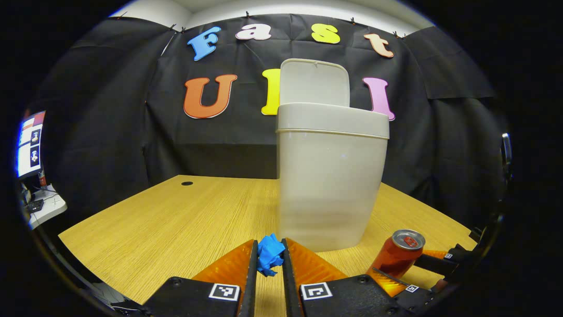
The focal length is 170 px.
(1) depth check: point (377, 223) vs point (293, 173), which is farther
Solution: point (377, 223)
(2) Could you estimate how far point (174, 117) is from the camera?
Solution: 69.4 cm
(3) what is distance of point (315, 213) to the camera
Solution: 24.1 cm
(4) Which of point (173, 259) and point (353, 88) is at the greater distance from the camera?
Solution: point (353, 88)
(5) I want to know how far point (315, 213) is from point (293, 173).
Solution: 8.2 cm
